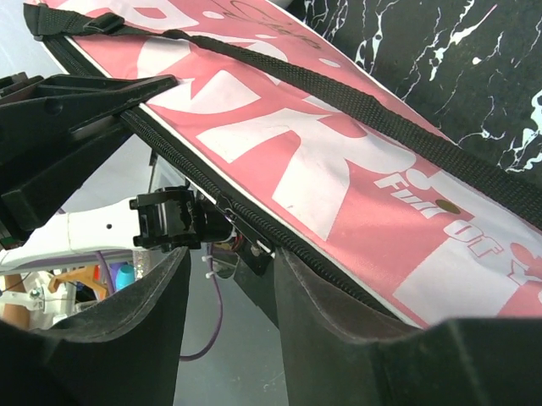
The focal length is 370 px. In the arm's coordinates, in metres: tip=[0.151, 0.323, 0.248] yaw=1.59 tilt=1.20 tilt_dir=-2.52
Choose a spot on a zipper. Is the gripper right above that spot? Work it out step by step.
Zipper: pixel (246, 215)
Spot straight below the gripper: (481, 235)
Error right in the image: about -0.006 m
Error up in the image: about 0.016 m
Image right, in the arm's axes = (cos(yaw), sin(yaw)) = (cos(1.59), sin(1.59)) = (-0.019, 1.000)
Image up, in the arm's axes = (-sin(yaw), cos(yaw)) = (-1.000, -0.019)
Move = error right * image right + error up * image up = -0.006 * (-0.019, 1.000) + 0.016 * (-1.000, -0.019) = (-0.016, -0.006) m
New position = tip + move = (0.151, 0.323) + (-0.016, -0.006) = (0.135, 0.317) m
Distance to move = sqrt((-0.016)^2 + (-0.006)^2) = 0.017 m
Lined up (within 0.02 m)? 0.017 < 0.02, so yes
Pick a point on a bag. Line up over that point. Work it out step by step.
Bag: pixel (316, 161)
Spot straight below the gripper: (481, 235)
Error right in the image: about 0.001 m
Error up in the image: about 0.042 m
Image right, in the arm's axes = (cos(yaw), sin(yaw)) = (cos(1.59), sin(1.59)) = (-0.019, 1.000)
Image up, in the arm's axes = (-sin(yaw), cos(yaw)) = (-1.000, -0.019)
Move = error right * image right + error up * image up = 0.001 * (-0.019, 1.000) + 0.042 * (-1.000, -0.019) = (-0.042, 0.000) m
New position = tip + move = (0.151, 0.323) + (-0.042, 0.000) = (0.109, 0.323) m
Distance to move = sqrt((-0.042)^2 + 0.000^2) = 0.042 m
Lined up already (within 0.02 m)? 0.042 >= 0.02, so no
